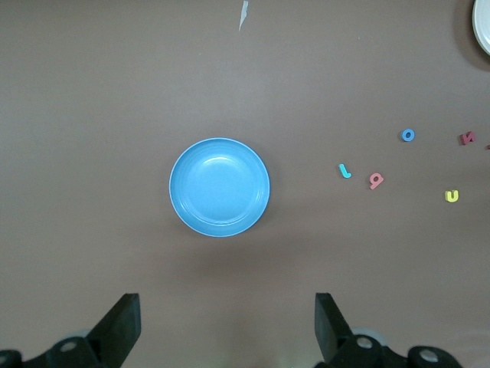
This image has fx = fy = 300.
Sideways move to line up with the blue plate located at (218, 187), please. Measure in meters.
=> 0.05 to the left
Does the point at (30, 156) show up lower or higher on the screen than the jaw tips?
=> higher
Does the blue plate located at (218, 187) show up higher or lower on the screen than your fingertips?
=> higher
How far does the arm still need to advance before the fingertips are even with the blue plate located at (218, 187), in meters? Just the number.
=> 0.44
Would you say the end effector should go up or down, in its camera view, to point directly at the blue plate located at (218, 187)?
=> up
